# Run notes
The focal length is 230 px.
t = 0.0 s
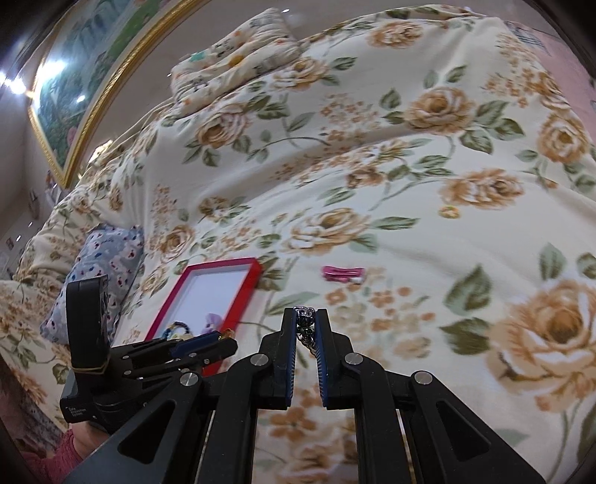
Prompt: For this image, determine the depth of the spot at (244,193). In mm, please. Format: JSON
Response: {"value_mm": 620}

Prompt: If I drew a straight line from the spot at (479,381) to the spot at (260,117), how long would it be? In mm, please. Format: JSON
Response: {"value_mm": 665}

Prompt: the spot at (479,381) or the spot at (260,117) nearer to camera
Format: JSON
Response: {"value": "spot at (479,381)"}

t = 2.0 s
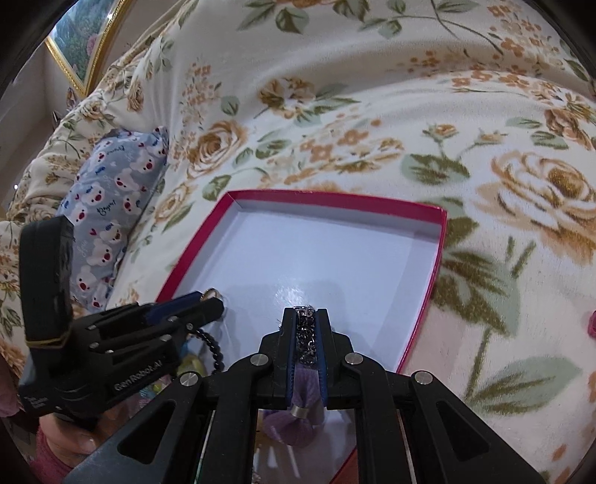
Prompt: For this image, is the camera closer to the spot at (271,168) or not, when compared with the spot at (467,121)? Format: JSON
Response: {"value": false}

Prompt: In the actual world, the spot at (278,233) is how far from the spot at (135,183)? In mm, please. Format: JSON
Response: {"value_mm": 544}

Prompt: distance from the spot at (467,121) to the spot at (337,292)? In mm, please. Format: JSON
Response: {"value_mm": 229}

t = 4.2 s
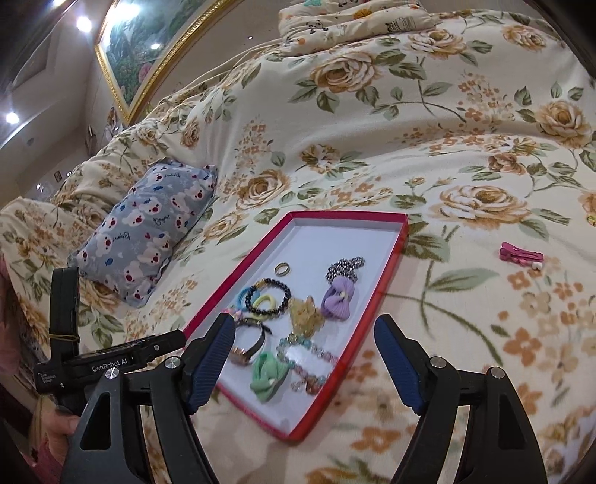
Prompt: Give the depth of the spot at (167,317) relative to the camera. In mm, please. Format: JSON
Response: {"value_mm": 408}

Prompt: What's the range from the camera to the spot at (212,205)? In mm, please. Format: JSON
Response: {"value_mm": 730}

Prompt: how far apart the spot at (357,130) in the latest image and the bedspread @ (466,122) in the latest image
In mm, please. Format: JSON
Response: {"value_mm": 266}

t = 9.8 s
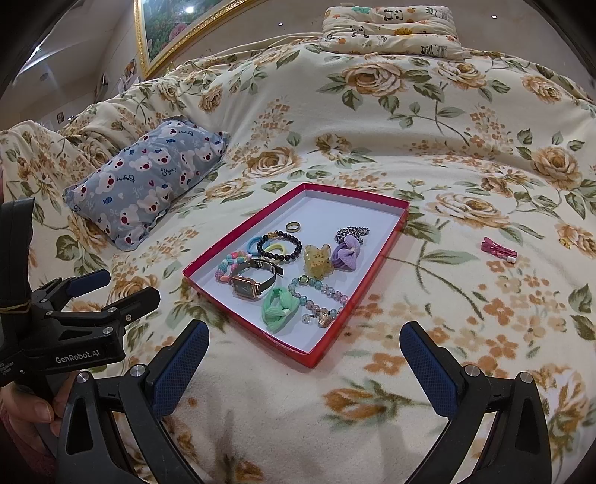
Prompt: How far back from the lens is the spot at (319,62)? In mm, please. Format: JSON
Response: {"value_mm": 490}

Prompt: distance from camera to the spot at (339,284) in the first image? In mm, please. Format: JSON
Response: {"value_mm": 294}

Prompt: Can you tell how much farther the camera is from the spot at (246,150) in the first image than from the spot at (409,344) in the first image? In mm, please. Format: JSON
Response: {"value_mm": 374}

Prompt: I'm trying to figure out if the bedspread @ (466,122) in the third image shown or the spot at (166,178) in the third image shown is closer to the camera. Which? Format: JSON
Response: {"value": "bedspread @ (466,122) in the third image shown"}

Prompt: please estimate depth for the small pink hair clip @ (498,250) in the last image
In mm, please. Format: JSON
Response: {"value_mm": 228}

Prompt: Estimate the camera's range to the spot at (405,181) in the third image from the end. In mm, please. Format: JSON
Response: {"value_mm": 173}

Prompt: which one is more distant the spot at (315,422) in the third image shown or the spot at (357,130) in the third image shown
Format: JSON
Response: {"value": "spot at (357,130) in the third image shown"}

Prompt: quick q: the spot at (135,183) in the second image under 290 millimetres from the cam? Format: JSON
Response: {"value": false}

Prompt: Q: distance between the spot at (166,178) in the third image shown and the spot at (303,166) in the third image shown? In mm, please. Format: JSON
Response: {"value_mm": 473}

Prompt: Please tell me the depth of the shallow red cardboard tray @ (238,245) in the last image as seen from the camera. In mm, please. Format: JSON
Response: {"value_mm": 347}

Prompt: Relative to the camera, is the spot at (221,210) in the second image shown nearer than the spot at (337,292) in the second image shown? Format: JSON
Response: {"value": false}

